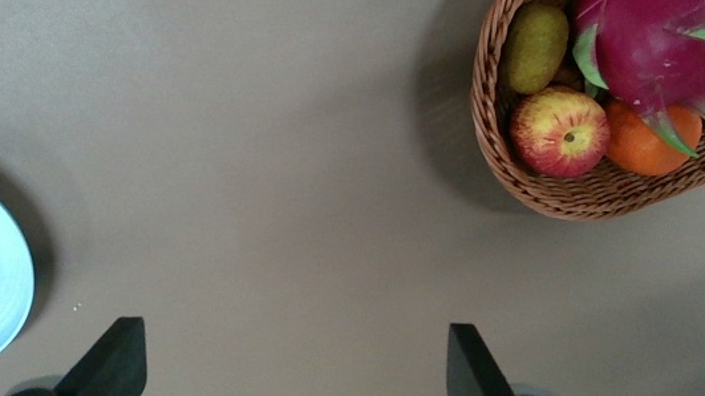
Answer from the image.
> Going from the top of the image toward the bottom, which do you get to later: the dragon fruit located at 663,41 or the apple?
The apple.
> Would lifting the apple straight up in the picture leave it on the left side of the image?
No.
> If the photo is revealed on screen with an upward wipe, which of the dragon fruit located at 663,41 or the apple shows up first?
The apple.
